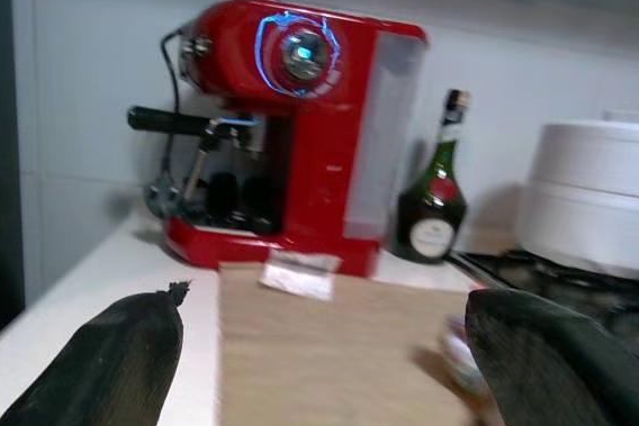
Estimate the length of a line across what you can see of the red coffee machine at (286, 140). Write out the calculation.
Real size ≈ 30.7 cm
Edges: (134, 107), (396, 164)
Apparent size = √((396 − 134)² + (164 − 107)²) = 268 px
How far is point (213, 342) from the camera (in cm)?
33.6
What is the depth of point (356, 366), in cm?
33.0
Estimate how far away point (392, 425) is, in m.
0.267
